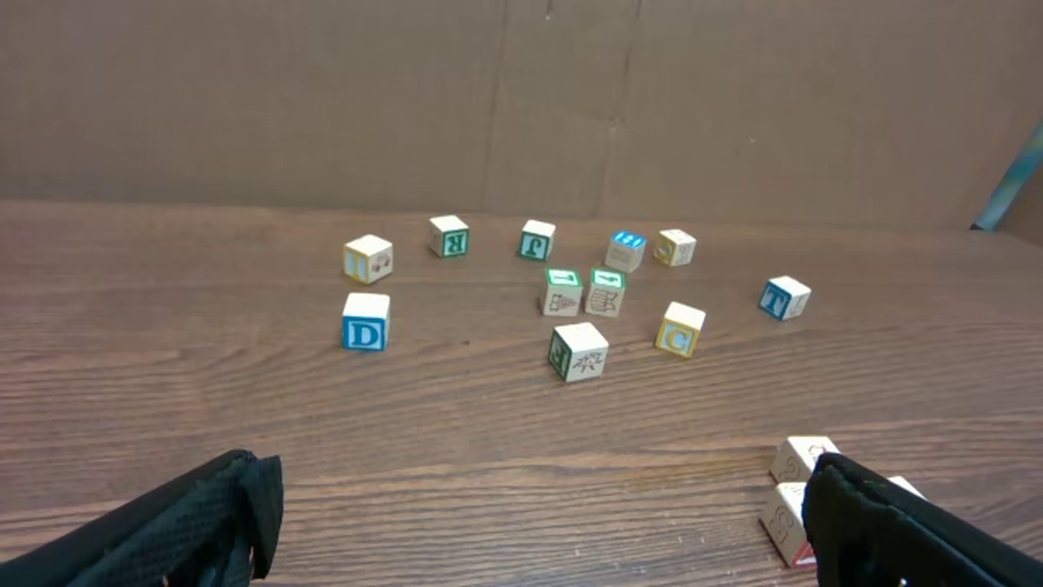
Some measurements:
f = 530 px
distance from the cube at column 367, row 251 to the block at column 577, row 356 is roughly 20.2 cm
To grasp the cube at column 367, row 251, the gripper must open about 4.0 cm.
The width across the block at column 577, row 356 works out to 4.5 cm.
